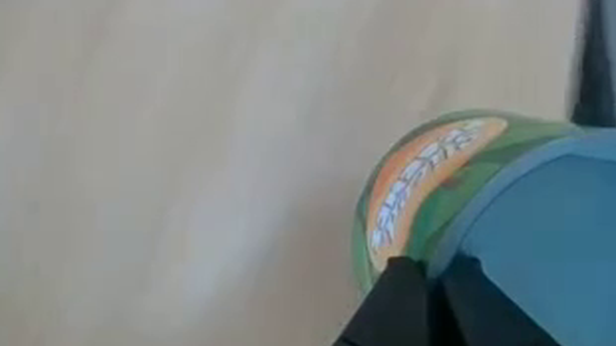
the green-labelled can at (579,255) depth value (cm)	12.1
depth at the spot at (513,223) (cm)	11.8
